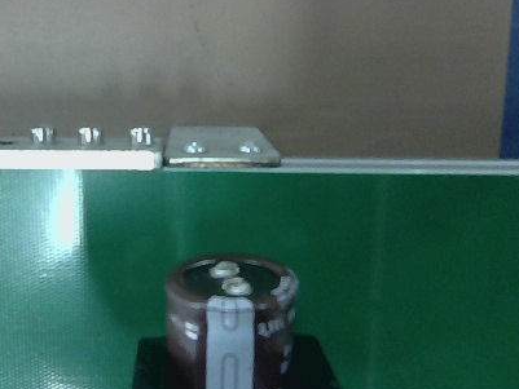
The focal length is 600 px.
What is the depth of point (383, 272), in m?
0.175
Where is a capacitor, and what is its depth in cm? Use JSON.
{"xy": [229, 300], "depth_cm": 12.3}
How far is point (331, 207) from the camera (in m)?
0.172
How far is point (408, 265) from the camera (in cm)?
17.5
